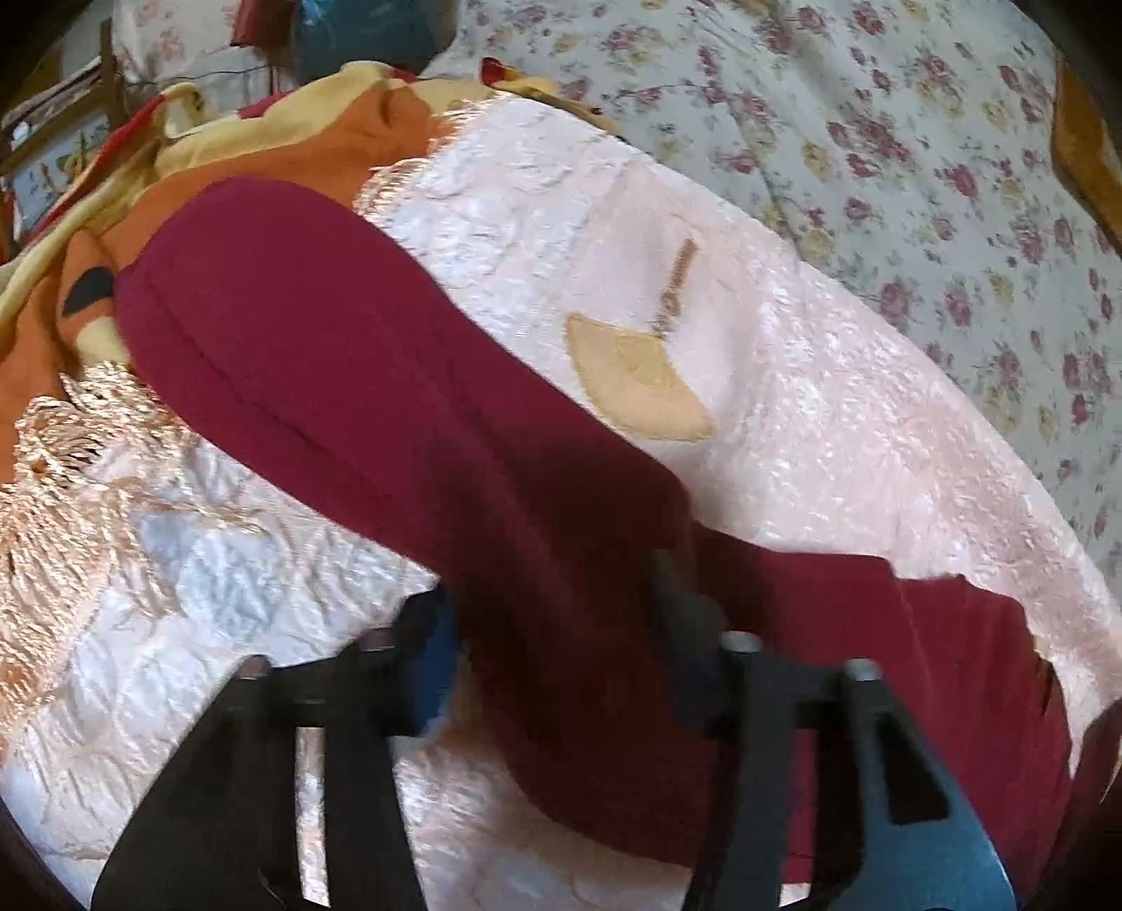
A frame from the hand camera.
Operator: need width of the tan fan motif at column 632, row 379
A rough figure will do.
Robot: 6 centimeters.
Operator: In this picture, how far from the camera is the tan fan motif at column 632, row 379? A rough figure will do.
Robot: 16 centimeters.
